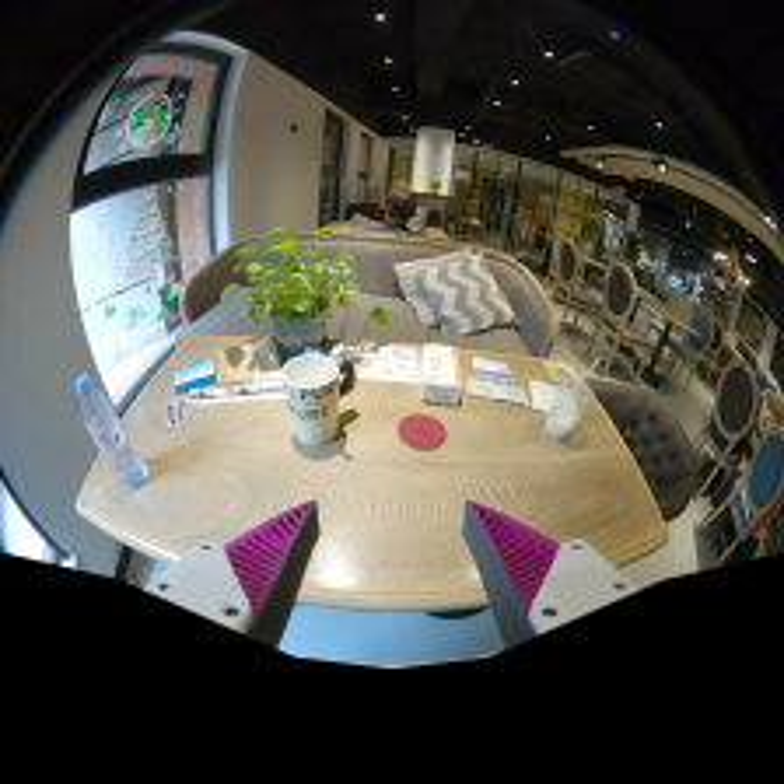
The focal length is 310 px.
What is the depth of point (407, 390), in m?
0.65
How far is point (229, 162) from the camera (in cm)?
126.9
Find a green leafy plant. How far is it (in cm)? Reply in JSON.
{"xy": [295, 281], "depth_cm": 58.8}
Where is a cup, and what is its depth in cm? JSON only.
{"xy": [313, 386], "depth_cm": 42.4}
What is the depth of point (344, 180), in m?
3.90
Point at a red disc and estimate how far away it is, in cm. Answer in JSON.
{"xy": [418, 432], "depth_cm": 55.3}
